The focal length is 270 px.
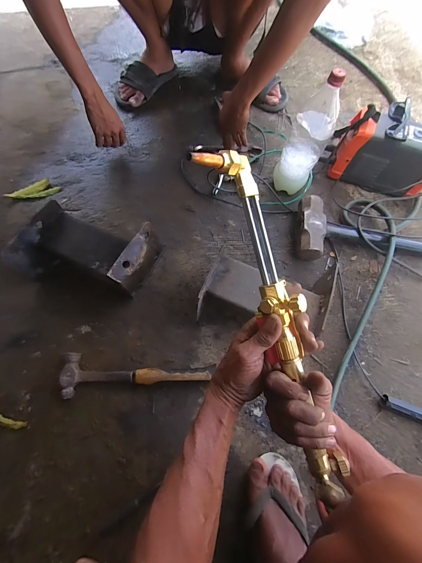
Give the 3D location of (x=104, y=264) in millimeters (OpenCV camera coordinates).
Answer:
(-228, -37, 585)

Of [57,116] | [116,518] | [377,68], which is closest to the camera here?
[116,518]

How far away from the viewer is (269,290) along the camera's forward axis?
329mm

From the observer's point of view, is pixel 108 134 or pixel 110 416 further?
pixel 108 134

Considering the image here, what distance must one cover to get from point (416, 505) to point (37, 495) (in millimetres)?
596

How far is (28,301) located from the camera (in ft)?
2.056

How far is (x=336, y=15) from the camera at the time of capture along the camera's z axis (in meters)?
0.996

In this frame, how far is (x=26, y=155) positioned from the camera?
799 mm

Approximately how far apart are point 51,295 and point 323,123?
707 mm

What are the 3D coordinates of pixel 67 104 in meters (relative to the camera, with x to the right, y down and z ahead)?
(-0.456, -0.564, 0.872)

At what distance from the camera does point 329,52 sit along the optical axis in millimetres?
981

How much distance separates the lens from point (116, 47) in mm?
963

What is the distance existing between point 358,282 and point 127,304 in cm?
56.4

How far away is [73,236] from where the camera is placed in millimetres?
612

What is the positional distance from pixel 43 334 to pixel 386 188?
0.954 m

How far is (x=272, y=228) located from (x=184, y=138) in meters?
0.409

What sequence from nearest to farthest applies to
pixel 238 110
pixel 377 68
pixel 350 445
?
pixel 350 445
pixel 238 110
pixel 377 68

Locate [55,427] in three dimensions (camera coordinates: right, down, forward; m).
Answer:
(-0.303, 0.285, 0.536)

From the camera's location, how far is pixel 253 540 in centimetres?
46.3

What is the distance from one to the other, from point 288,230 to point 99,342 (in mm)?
543

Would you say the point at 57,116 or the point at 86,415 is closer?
the point at 86,415

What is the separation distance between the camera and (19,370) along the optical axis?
1.889 feet
